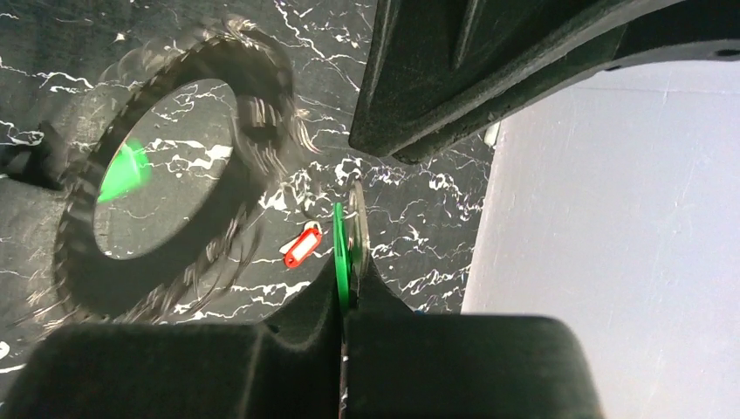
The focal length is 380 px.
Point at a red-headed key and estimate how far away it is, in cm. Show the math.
Location: (306, 243)
Opposite edges: (286, 266), (318, 230)
Apparent size = √((318 - 286)² + (266 - 230)²) = 48 px
Actual size ≈ 4.9 cm
Depth = focal length · actual size / apparent size = 380 · 4.9 / 48 = 38.8 cm
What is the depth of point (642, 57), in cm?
11.8
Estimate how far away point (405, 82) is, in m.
0.104
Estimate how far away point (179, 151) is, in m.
0.286
